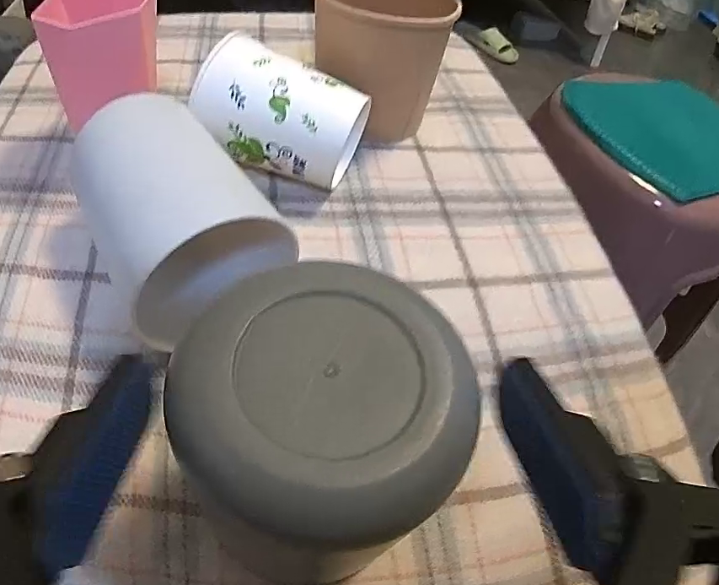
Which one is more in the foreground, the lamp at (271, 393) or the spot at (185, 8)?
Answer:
I can't tell, because I don't see any lamp.
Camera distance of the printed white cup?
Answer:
~23.5 cm
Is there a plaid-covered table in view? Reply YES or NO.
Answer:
YES
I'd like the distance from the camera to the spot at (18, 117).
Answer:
~28.1 cm
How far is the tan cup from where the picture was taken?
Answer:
~25.2 cm
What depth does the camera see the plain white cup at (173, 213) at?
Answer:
~16.3 cm
